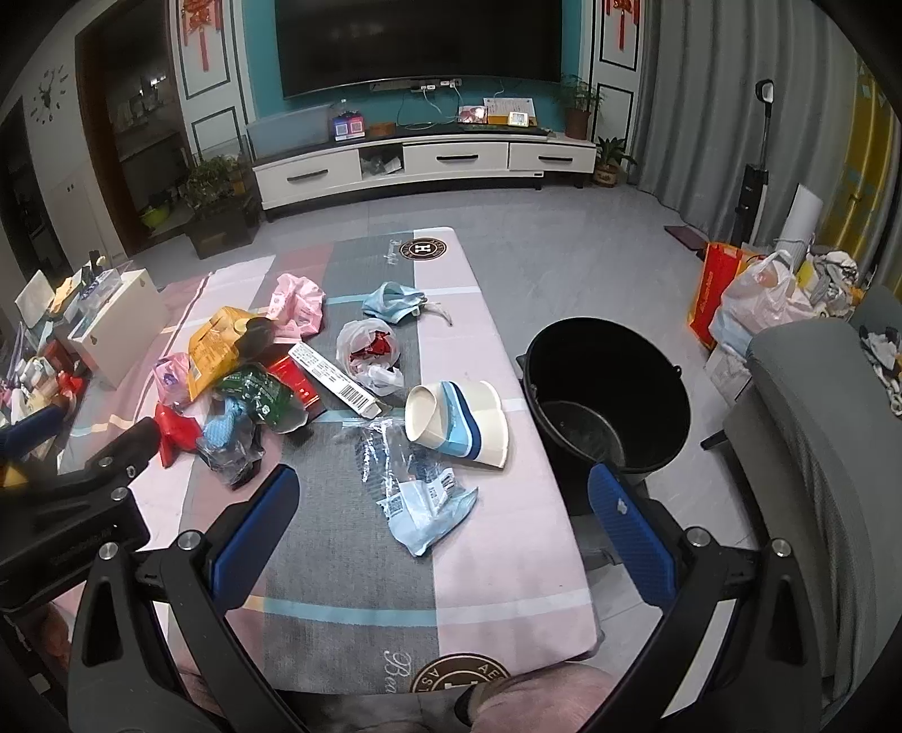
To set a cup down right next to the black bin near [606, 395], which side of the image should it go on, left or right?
right
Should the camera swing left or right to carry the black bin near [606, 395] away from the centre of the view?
left
